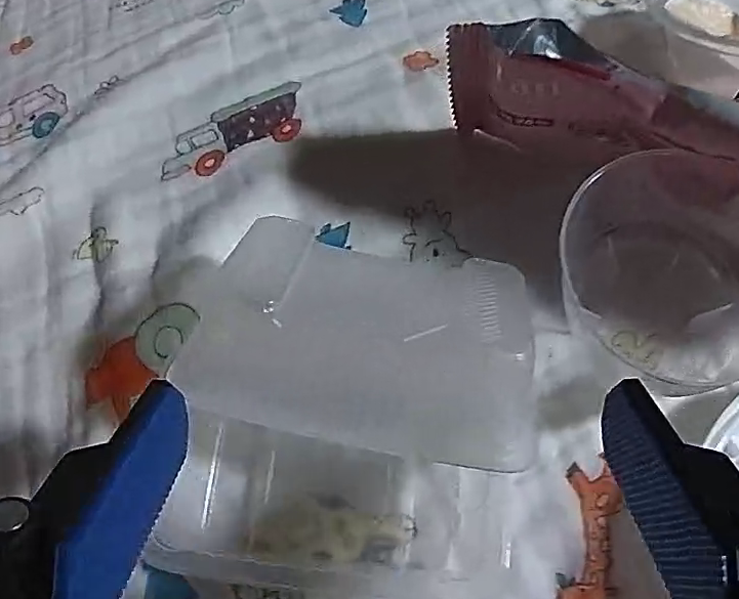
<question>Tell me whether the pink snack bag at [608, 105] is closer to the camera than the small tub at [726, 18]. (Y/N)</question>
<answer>Y</answer>
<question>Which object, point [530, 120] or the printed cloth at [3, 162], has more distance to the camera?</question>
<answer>the printed cloth at [3, 162]</answer>
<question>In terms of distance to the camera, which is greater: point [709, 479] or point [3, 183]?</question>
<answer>point [3, 183]</answer>
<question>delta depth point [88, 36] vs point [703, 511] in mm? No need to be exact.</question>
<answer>174 mm</answer>
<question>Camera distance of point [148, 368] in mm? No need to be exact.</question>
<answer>180 mm</answer>
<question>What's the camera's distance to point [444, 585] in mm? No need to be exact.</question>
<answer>154 mm</answer>
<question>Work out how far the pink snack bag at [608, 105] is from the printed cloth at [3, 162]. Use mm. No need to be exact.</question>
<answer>223 mm</answer>
